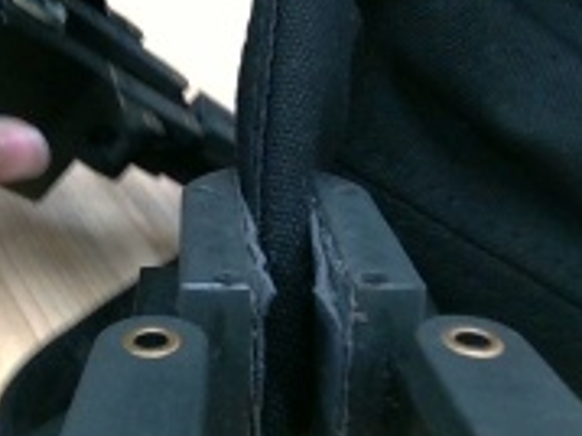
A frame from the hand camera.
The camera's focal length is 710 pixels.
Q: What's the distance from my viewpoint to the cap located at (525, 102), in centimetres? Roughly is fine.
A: 14 cm
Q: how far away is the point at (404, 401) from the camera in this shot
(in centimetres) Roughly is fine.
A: 8 cm
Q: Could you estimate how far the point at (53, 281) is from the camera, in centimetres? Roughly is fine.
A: 22 cm
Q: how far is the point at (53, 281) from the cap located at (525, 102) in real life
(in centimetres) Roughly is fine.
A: 15 cm
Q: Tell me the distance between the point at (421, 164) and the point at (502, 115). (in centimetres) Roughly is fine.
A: 2 cm
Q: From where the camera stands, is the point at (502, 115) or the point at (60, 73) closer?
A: the point at (502, 115)
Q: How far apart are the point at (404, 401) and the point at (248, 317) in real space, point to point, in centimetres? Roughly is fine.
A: 2 cm
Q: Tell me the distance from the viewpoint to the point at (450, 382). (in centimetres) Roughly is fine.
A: 7 cm
